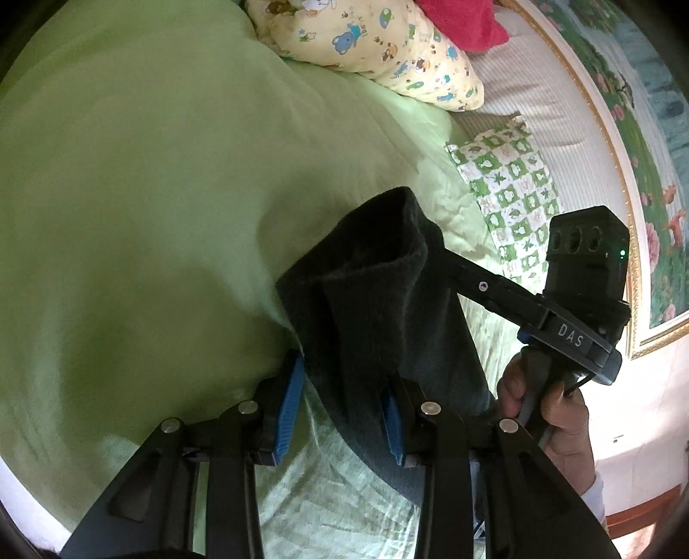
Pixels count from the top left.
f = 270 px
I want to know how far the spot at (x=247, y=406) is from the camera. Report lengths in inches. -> 3.1 in.
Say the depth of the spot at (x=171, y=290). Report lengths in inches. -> 3.0 in.
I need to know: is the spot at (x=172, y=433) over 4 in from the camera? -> No.
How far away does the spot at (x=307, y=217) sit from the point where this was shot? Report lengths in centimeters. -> 13.1 cm.
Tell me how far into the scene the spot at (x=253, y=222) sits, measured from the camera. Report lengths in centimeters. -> 10.6 cm.
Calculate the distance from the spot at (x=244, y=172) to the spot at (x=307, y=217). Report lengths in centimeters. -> 4.0 cm.
